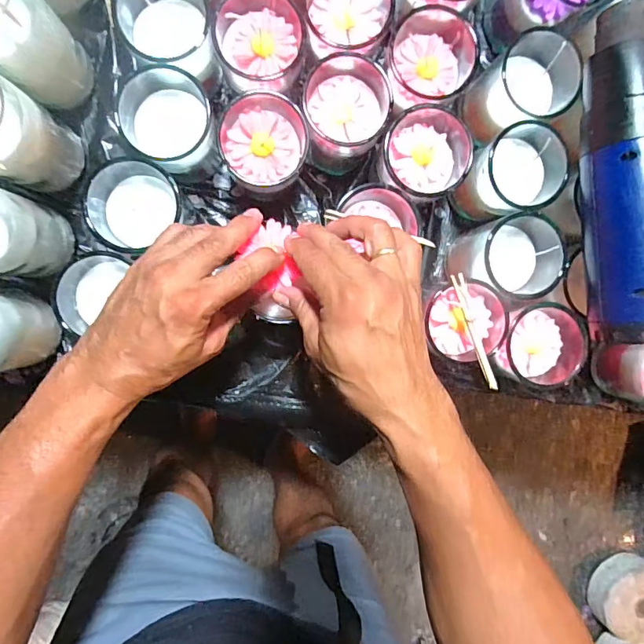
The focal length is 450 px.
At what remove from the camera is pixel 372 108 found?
37.8 centimetres

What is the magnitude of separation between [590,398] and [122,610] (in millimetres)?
525

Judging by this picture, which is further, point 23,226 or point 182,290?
point 23,226

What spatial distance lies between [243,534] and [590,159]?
3.825 ft

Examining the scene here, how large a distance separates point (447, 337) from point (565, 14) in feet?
0.981

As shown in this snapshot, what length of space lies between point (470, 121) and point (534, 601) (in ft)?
1.315

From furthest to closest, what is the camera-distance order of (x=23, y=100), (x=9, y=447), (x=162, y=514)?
(x=162, y=514) → (x=23, y=100) → (x=9, y=447)

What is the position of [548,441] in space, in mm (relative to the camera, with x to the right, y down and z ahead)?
(630, 333, 1249)

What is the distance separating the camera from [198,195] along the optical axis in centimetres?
43.7

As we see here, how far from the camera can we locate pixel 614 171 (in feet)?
1.081

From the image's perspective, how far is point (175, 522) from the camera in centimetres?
57.7

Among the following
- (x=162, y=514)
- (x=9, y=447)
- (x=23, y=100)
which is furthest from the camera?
(x=162, y=514)

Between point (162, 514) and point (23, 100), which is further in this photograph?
point (162, 514)

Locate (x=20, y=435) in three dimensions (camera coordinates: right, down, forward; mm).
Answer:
(-183, 69, 273)

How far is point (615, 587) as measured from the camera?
1.236 meters

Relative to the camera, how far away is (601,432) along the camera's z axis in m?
1.271

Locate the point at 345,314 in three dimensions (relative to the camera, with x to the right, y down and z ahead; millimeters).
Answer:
(14, -5, 276)

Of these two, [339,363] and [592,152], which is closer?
[339,363]

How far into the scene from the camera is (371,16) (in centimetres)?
37.7

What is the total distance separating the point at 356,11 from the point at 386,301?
0.849 ft

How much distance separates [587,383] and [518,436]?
2.672 feet

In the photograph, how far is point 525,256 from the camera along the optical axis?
1.358 feet

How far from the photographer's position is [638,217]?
322mm
